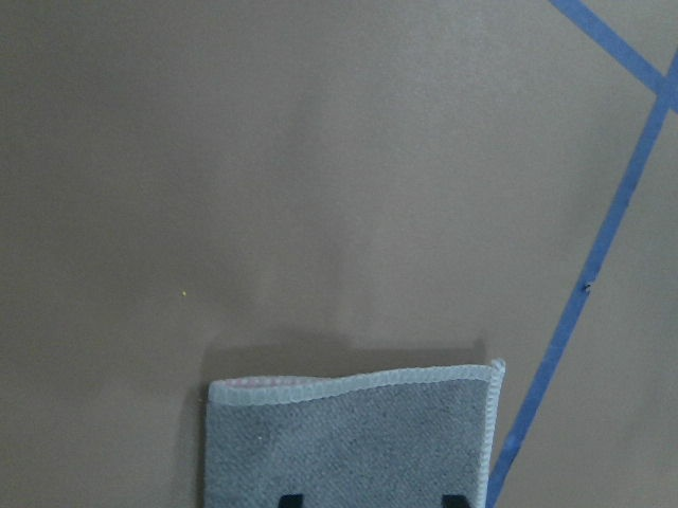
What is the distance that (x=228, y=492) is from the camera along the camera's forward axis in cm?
18.6

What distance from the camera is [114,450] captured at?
17.4 cm

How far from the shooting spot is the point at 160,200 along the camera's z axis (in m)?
0.171

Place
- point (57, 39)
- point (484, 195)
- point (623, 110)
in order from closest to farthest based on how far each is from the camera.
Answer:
point (57, 39) < point (484, 195) < point (623, 110)

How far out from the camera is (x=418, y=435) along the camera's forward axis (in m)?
0.210

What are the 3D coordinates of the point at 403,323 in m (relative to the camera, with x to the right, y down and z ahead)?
(0.027, 0.028, 0.205)

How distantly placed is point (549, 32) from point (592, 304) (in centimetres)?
12.8

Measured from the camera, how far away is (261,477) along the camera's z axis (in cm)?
18.8

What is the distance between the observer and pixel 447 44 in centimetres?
20.1

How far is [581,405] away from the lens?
0.241 metres

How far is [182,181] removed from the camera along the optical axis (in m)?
0.173

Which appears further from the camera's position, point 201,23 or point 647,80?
point 647,80

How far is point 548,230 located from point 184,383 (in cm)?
17.0

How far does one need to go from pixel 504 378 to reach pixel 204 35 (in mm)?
188

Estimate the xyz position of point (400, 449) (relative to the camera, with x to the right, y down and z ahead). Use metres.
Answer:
(0.026, 0.082, 0.207)

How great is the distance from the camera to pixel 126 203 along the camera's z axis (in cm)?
16.8

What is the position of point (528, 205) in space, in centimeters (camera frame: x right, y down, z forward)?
(8.5, -2.3, 22.1)

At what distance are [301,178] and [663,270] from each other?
196 millimetres

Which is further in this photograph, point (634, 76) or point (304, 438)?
point (634, 76)

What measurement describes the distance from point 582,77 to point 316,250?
148mm

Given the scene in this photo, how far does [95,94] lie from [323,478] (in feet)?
0.537

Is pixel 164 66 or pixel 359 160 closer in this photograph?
pixel 164 66

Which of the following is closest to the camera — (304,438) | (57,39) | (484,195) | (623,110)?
(57,39)
